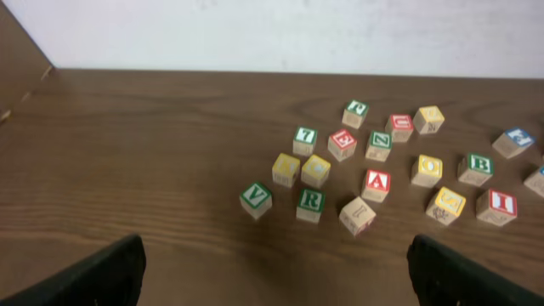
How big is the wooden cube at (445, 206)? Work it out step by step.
Real size ≈ 4.0 cm
Opposite edges: (438, 220), (454, 192)
Apparent size = √((454 - 438)² + (220 - 192)²) = 32 px
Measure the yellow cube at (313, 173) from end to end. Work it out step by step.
Real size ≈ 3.8 cm
Opposite edges: (308, 184), (322, 159)
Apparent size = √((322 - 308)² + (184 - 159)²) = 29 px
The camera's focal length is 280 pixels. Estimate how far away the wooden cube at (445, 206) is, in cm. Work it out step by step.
Depth = focal length · real size / apparent size = 280 · 4.0 / 32 = 35.0 cm
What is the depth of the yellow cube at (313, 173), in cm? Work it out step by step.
Depth = focal length · real size / apparent size = 280 · 3.8 / 29 = 36.7 cm
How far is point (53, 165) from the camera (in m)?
0.423
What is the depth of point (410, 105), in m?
0.475
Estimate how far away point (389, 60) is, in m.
0.503
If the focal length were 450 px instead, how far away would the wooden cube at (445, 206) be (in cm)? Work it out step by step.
Depth = focal length · real size / apparent size = 450 · 4.0 / 32 = 56.2 cm
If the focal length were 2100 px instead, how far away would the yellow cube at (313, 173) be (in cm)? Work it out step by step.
Depth = focal length · real size / apparent size = 2100 · 3.8 / 29 = 275.2 cm
